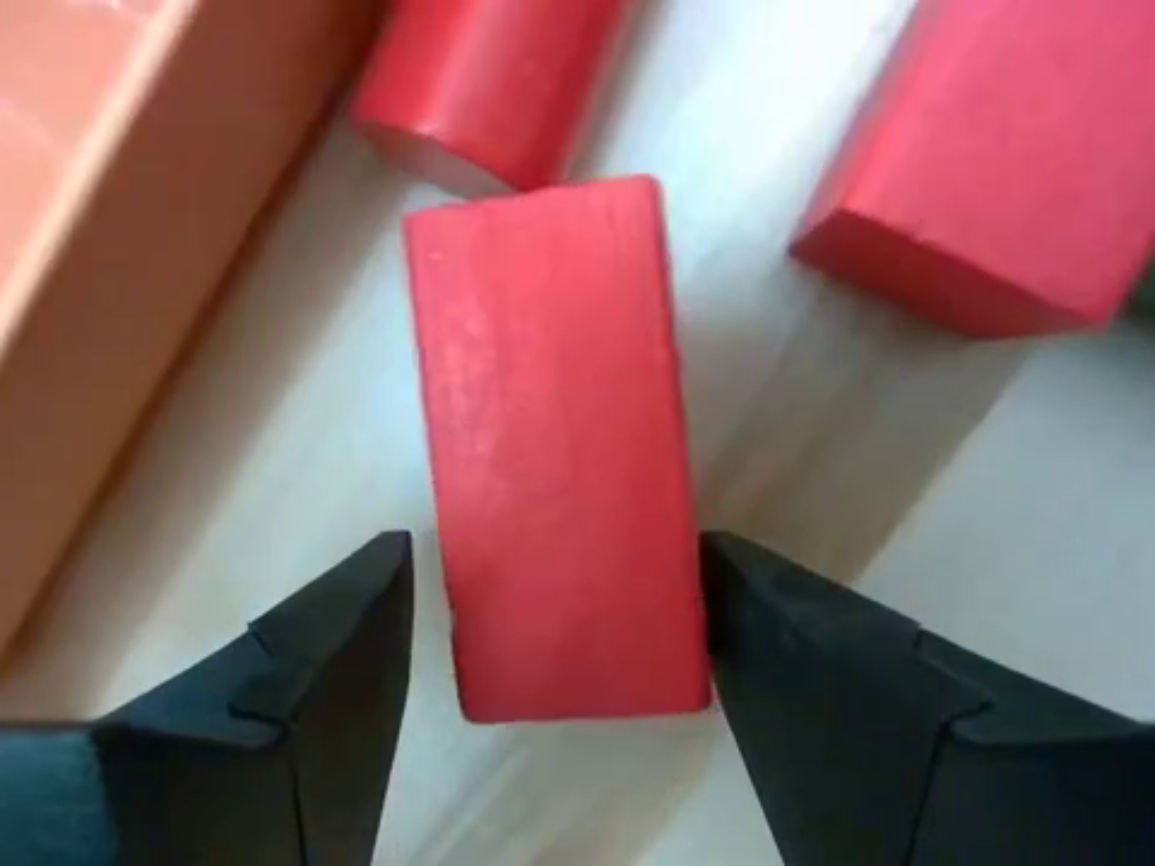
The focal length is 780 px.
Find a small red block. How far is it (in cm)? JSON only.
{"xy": [484, 70], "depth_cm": 8.9}
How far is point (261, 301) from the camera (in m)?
0.124
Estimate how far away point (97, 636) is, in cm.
13.2
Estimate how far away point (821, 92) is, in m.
0.110
